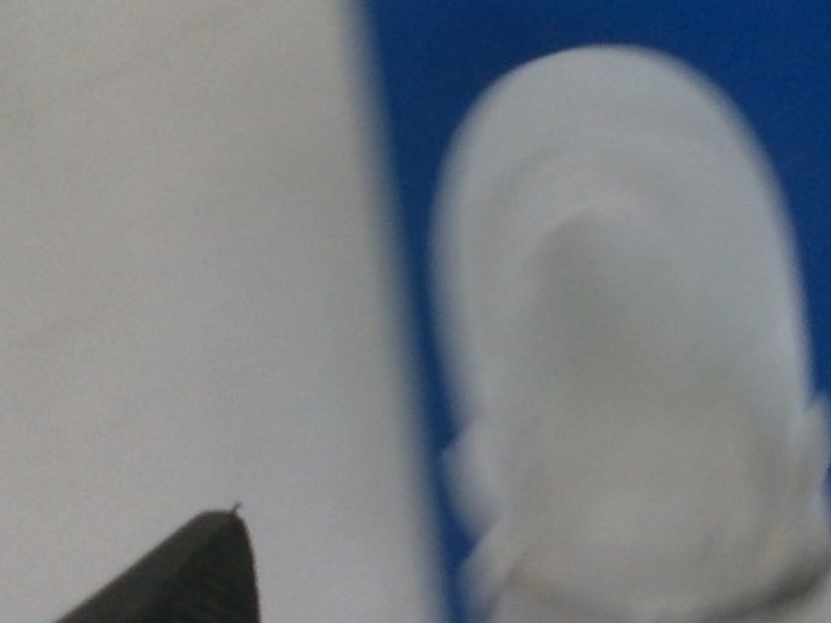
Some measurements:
Along the approach vector, what's the offset from the TCP to the blurred shoe at (635,374)? (in centimeters) A rough figure will do. Answer in JSON. -> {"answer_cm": 4}
Does the direction the gripper faces take it within 3 cm of the blurred shoe at (635,374)? Answer in JSON. -> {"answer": true}
